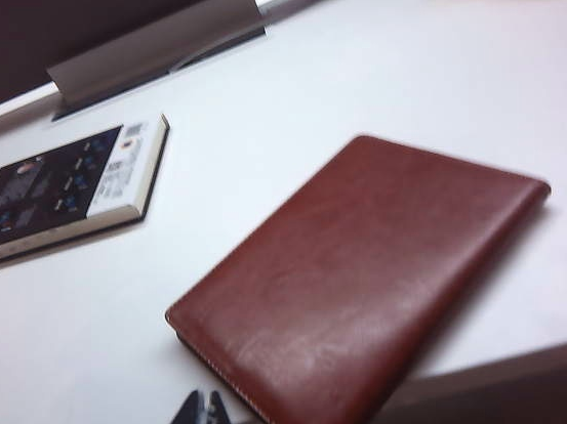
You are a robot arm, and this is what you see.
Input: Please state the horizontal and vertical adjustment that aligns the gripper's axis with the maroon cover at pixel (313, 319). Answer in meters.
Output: right 0.046 meters, down 0.115 meters
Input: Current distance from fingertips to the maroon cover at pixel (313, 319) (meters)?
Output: 0.186 meters
